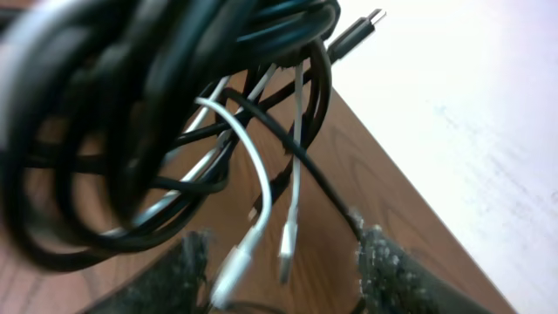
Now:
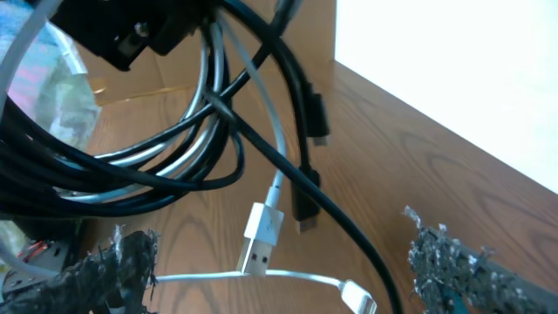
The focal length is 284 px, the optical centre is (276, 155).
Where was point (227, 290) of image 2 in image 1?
[114, 269]
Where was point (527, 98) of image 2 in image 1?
[444, 132]
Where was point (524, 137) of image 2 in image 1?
[431, 164]
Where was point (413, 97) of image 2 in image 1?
[352, 97]
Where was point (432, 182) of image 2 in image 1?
[350, 186]
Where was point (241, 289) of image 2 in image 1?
[134, 268]
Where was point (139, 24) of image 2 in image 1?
moved
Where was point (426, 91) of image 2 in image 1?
[365, 95]
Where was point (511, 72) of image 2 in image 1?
[440, 105]
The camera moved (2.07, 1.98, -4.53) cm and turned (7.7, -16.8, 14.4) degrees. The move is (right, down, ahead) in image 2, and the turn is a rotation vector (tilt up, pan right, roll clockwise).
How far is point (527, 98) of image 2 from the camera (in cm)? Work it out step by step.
In image 1: (444, 132)
Lens distortion: small
Corrected for the turn = (444, 132) rotated by (-7.7, 16.8, -14.4) degrees = (570, 106)
Parallax in x = 570 - 527 = 43 px
Pixels from centre = 570 - 276 = 294 px
Depth = (focal length × move right - pixels from centre × move ahead) / parallax = (284 × 2.07 - 294 × (-4.53)) / 43 = (587.88 - (-1331.82)) / 43 = 1919.7 / 43 = 44.6 cm
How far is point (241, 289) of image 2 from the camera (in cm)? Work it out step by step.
In image 1: (134, 268)
Lens distortion: small
Corrected for the turn = (134, 268) rotated by (-7.7, 16.8, -14.4) degrees = (256, 325)
Parallax in y = 325 - 289 = 36 px
Pixels from centre = 325 - 155 = 170 px
Depth = (focal length × move down - pixels from centre × move ahead) / parallax = (284 × 1.98 - 170 × (-4.53)) / 36 = (562.32 - (-770.1)) / 36 = 1332.42 / 36 = 37.0 cm
